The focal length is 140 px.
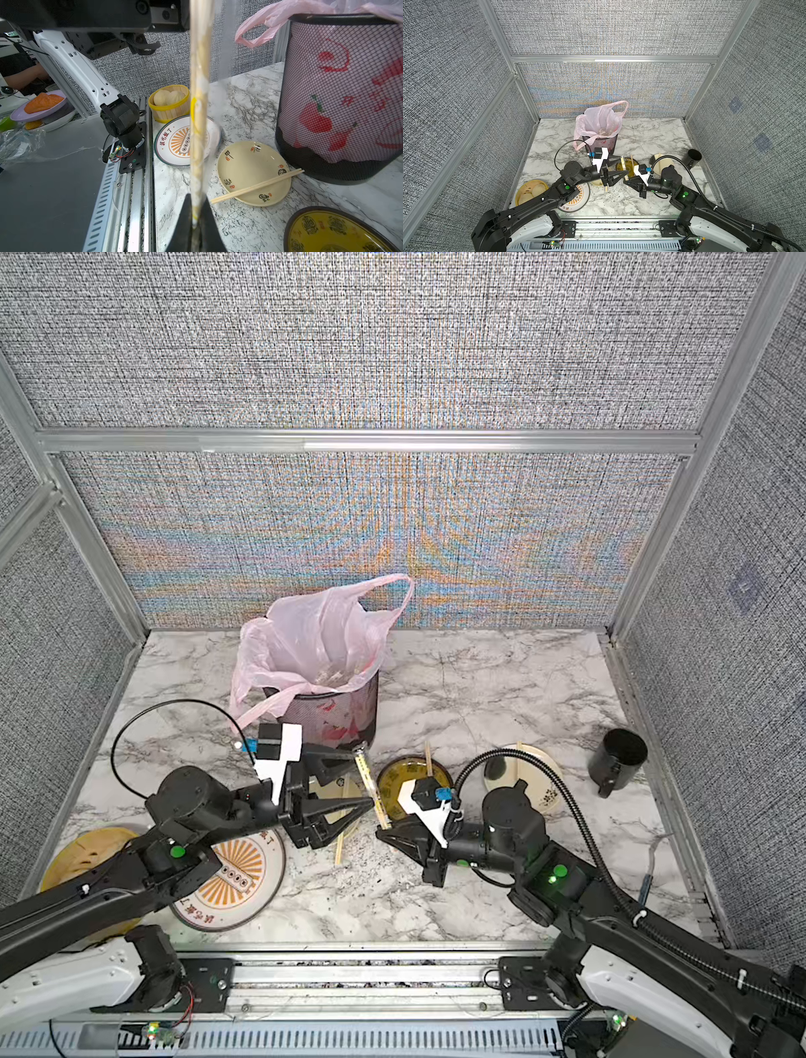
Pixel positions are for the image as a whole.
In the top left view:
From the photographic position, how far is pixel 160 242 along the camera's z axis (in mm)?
261

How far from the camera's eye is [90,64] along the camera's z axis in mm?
349

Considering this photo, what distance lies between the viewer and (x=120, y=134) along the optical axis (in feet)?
1.324

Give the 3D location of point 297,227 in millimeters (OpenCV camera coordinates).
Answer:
(168, 163, 233)

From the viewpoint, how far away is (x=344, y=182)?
27.3 cm

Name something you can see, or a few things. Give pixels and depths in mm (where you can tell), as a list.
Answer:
- small cream plate (246, 161): 352 mm
- packaging (202, 65)
- disposable chopsticks (197, 152)

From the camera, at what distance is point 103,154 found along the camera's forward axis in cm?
45.9

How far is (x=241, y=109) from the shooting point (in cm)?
52.0

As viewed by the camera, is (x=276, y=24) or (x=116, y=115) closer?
(x=276, y=24)

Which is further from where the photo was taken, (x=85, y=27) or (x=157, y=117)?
(x=157, y=117)

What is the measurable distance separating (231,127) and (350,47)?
31.5 centimetres

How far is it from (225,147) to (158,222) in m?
0.231

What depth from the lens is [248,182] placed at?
311 mm

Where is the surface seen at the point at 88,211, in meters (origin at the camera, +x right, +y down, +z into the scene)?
(-0.251, 0.193, 0.328)

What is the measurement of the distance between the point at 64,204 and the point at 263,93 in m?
0.708

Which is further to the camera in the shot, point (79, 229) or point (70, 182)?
point (70, 182)

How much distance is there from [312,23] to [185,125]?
385 millimetres

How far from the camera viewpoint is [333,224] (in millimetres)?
230
